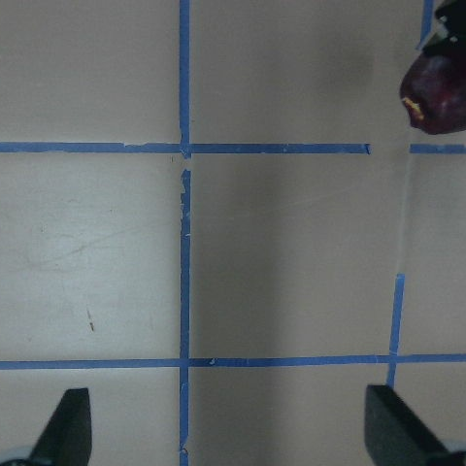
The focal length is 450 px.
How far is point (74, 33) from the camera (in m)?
0.436
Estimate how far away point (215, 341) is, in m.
0.503
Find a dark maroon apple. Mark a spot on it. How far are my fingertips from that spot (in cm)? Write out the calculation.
Where the fingertips would meet: pixel (224, 396), depth: about 16.0 cm
Dark maroon apple: pixel (449, 89), depth: about 36.3 cm
Ahead = object depth - fingertip depth = 36.3 - 16.0 = 20.3 cm
Right of the fingertips: about 19.8 cm
Down from the fingertips: about -17.5 cm
Total distance = sqrt(ahead^2 + right^2 + down^2) = sqrt(20.3^2 + 19.8^2 + (-17.5)^2) = 33.3 cm
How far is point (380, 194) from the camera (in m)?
0.480
